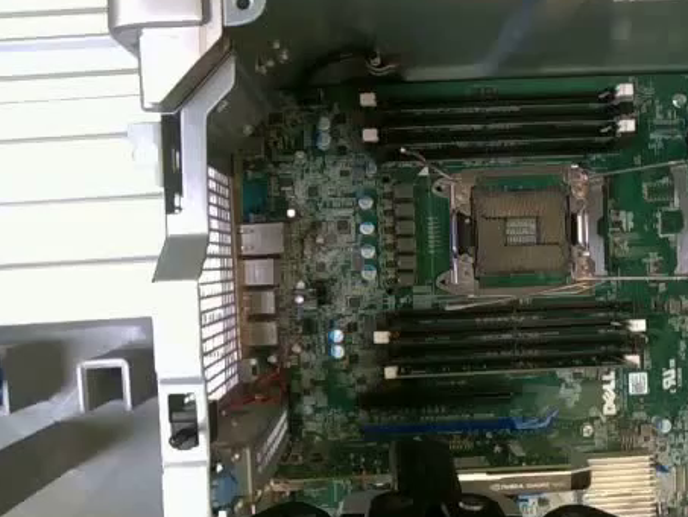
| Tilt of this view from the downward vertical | 4° |
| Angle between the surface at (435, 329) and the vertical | 75° |
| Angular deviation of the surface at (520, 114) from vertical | 85° |
